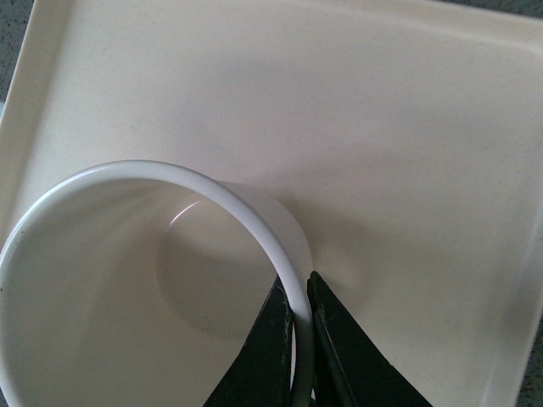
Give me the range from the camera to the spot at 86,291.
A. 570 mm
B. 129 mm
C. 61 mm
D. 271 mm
B.
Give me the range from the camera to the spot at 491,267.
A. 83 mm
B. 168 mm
B.
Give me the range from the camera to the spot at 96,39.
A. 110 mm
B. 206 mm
B.
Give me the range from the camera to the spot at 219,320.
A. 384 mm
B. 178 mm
B.
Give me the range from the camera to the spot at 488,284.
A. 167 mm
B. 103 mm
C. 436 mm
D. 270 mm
A.
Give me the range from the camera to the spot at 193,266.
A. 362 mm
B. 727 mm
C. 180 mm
C.
